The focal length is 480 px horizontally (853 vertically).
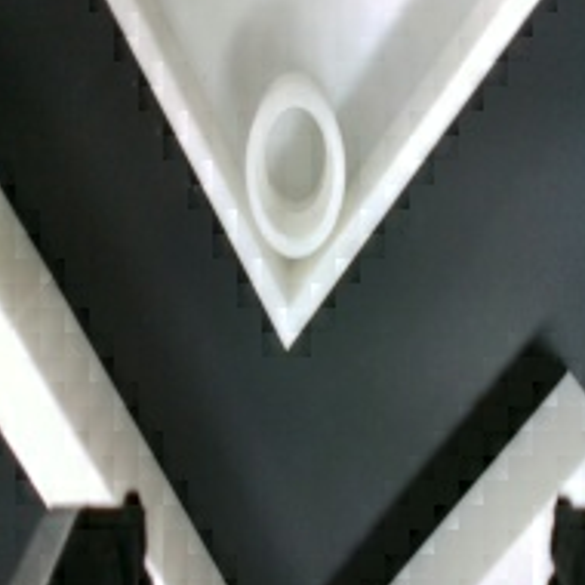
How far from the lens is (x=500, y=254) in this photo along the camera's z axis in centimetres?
19.2

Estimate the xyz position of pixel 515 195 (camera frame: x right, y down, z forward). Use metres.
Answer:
(0.088, -0.022, 0.188)

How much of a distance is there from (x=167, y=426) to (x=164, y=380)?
0.012 m

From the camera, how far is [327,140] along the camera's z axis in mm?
160

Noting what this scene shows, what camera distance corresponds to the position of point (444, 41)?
0.578 ft

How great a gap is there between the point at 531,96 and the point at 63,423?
0.604ft

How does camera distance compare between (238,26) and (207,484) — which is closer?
(238,26)

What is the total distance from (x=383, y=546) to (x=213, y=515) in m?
0.075

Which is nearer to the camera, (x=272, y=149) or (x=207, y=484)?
(x=272, y=149)

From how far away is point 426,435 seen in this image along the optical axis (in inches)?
8.12

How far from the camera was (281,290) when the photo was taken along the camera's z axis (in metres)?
0.166

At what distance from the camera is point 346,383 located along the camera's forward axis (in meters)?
0.202

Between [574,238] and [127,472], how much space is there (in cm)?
18.3

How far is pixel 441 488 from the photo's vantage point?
0.211 meters

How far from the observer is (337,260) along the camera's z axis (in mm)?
163

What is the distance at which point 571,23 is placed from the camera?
176 mm

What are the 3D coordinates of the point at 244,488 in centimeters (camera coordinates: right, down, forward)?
(-2.0, 4.7, 21.1)

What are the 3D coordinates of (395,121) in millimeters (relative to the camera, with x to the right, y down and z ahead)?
(39, -36, 181)

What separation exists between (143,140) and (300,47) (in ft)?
0.203

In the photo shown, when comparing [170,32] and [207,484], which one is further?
[207,484]

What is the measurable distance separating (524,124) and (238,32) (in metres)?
0.110
